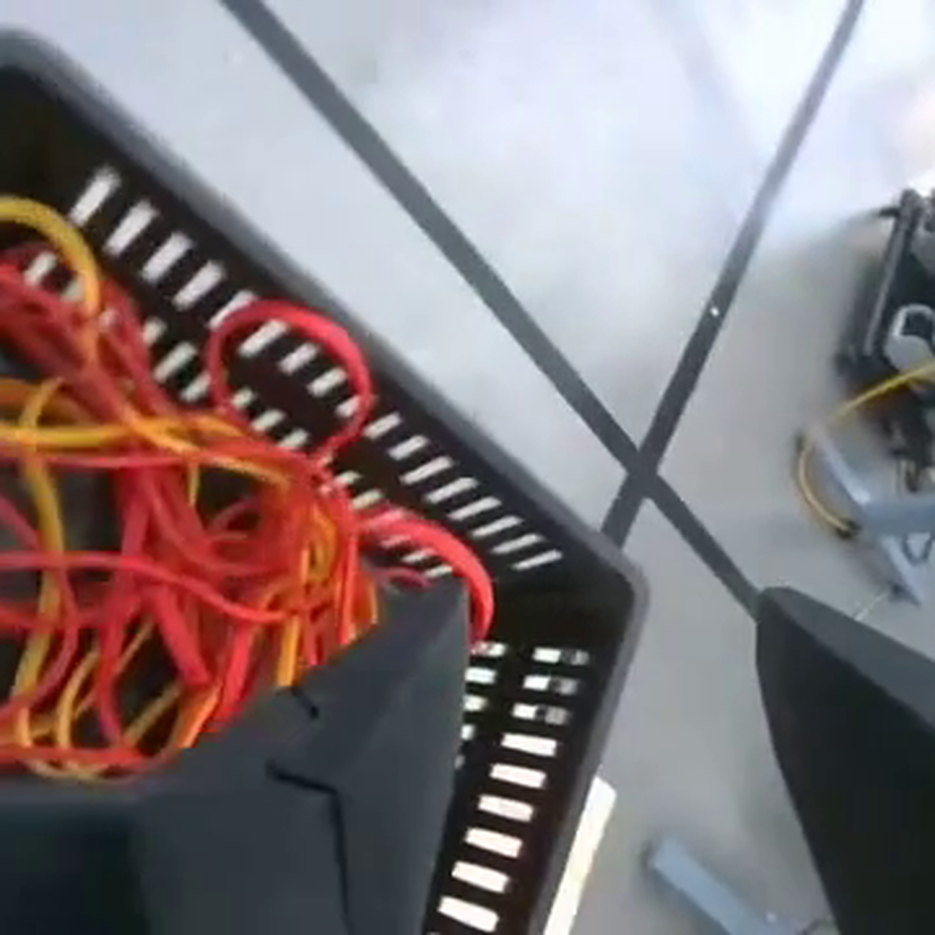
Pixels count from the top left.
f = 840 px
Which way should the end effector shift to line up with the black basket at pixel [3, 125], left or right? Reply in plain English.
That's left.
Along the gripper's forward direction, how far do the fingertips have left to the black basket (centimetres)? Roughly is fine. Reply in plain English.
About 4 centimetres, forward only.
